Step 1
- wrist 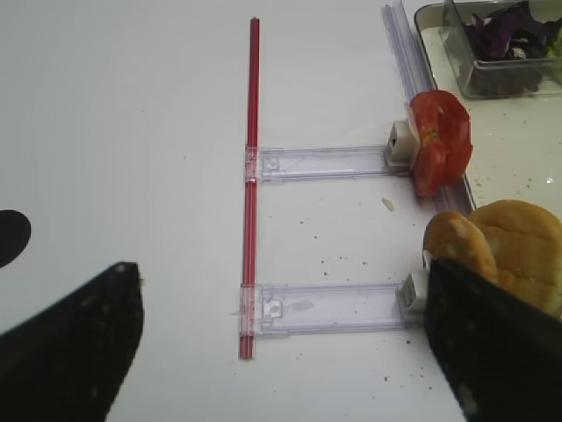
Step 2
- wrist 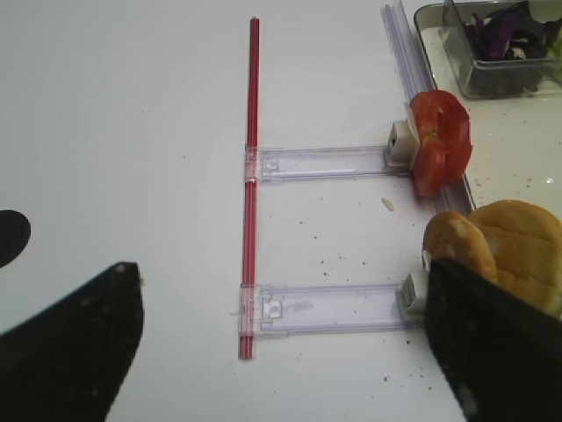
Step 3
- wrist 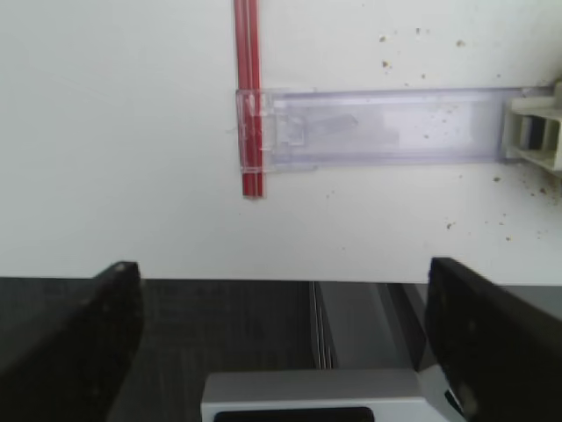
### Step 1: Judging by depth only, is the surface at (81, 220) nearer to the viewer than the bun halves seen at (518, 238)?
no

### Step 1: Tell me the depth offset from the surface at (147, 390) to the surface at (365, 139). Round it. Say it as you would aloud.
five inches

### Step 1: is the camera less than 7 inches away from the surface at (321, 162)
no

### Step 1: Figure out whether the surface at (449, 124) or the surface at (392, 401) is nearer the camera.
the surface at (392, 401)

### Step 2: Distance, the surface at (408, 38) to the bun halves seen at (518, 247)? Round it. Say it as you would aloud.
twelve inches

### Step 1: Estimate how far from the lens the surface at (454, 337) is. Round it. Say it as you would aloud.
four inches

